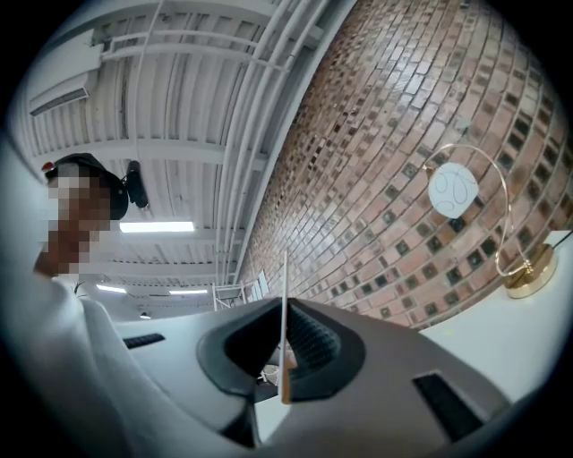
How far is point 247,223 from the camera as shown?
9.380 ft

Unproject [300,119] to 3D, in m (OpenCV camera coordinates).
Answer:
(0.132, -0.930, 0.988)

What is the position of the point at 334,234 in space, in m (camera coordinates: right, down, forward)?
(0.261, 0.045, 0.692)

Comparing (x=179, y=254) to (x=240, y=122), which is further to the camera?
(x=179, y=254)

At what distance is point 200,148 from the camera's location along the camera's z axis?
1323 mm

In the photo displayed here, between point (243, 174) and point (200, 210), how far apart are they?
1.265m

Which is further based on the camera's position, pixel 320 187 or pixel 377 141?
pixel 320 187

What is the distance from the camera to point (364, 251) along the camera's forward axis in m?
0.533

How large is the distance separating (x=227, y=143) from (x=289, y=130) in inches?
25.94

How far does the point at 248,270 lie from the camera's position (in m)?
2.361

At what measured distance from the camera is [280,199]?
1.275m

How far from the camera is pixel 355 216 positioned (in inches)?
22.75

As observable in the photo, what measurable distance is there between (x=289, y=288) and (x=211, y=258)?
323.8 cm

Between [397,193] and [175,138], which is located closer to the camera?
[397,193]

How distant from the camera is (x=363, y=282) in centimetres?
52.5

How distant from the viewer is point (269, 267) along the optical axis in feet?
4.808

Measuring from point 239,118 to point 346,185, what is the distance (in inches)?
49.84
